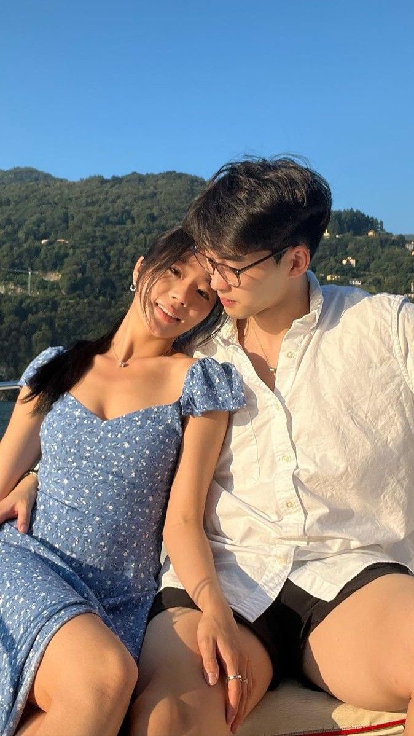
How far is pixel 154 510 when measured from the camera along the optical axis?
1861 millimetres

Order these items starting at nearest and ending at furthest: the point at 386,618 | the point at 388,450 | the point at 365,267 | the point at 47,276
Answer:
the point at 386,618, the point at 388,450, the point at 365,267, the point at 47,276

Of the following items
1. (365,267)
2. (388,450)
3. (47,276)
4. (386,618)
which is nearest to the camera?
(386,618)

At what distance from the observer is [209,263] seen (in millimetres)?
1880

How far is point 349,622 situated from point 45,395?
41.6 inches

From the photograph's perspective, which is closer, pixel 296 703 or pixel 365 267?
pixel 296 703

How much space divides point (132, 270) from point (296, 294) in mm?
568

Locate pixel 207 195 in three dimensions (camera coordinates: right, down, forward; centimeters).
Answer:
(0, -45, 185)

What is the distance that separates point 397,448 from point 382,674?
1.81ft

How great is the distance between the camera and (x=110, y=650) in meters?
1.37

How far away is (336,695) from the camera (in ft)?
5.16

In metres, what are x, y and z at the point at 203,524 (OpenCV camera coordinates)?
(-0.01, 0.41, 1.84)

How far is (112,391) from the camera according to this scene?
2020 mm

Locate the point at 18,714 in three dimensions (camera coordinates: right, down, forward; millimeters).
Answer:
(-377, 693, 1417)

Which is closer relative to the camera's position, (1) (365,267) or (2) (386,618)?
(2) (386,618)

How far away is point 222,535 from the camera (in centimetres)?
185

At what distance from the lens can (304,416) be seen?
1814 mm

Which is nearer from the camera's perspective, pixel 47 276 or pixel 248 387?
pixel 248 387

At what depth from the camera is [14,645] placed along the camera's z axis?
147cm

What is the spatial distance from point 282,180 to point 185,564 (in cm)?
98

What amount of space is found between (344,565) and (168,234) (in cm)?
103

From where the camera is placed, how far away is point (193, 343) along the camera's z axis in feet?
7.13

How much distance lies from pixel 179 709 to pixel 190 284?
3.57 feet
